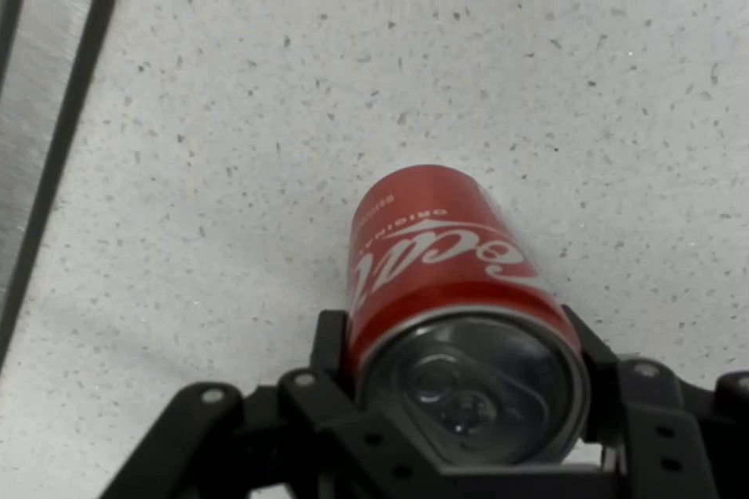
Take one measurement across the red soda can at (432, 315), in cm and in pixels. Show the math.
Actual size ≈ 5.0 cm
Endpoints: (350, 315), (564, 315)
Apparent size = 564 - 350 = 214 px
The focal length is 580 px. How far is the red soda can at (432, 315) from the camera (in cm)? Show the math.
Distance = focal length * actual size / apparent size = 580 * 5.0 / 214 = 13.6 cm
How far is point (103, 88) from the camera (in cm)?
20.5
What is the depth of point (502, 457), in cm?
13.8
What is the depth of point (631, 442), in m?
0.10
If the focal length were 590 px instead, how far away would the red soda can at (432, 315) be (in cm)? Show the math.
Distance = focal length * actual size / apparent size = 590 * 5.0 / 214 = 13.8 cm
